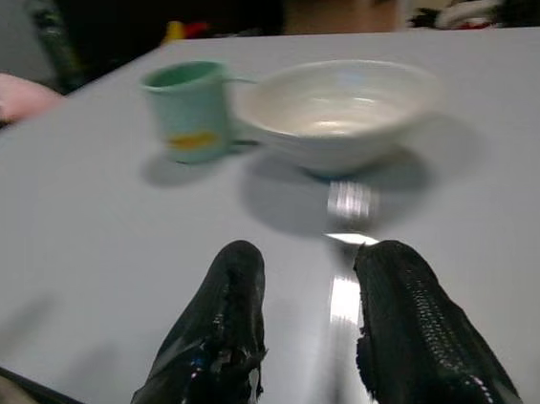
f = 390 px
Question: Does the green mug surpass 10 cm in width?
(A) No (B) Yes
Answer: (A)

Question: What is the depth value of the green mug?
(A) 89.4 cm (B) 141.0 cm (C) 56.7 cm (D) 35.9 cm
Answer: (D)

Question: I'm curious how long the green mug is.
(A) 10.7 cm (B) 6.9 cm
Answer: (A)

